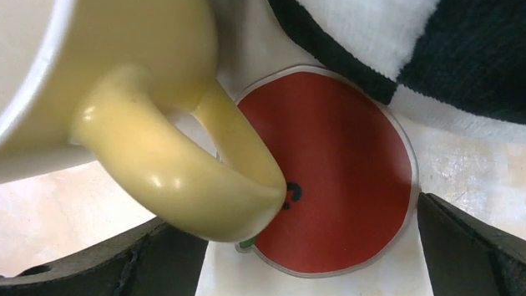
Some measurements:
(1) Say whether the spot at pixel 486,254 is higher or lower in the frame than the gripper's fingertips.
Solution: lower
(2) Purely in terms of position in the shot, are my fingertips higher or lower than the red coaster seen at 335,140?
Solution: lower
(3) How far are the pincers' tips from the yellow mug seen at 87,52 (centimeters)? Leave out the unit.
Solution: 10.8
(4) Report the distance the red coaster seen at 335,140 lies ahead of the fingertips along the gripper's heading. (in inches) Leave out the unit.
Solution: 0.8
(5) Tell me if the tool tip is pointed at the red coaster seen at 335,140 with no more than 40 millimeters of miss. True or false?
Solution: true
